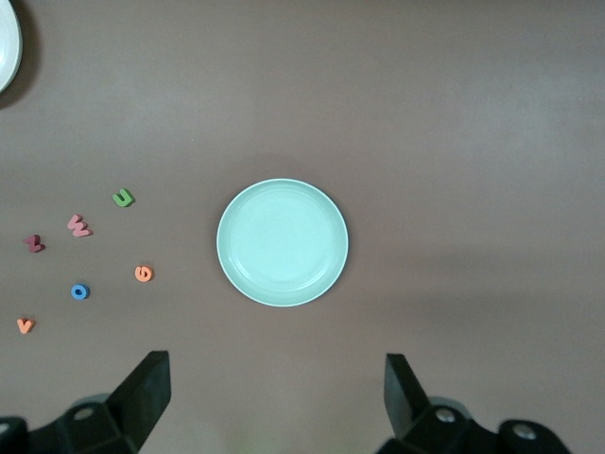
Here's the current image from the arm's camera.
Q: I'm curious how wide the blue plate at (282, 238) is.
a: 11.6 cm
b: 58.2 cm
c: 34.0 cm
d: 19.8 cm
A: d
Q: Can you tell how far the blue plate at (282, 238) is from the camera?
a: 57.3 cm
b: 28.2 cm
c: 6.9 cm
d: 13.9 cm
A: a
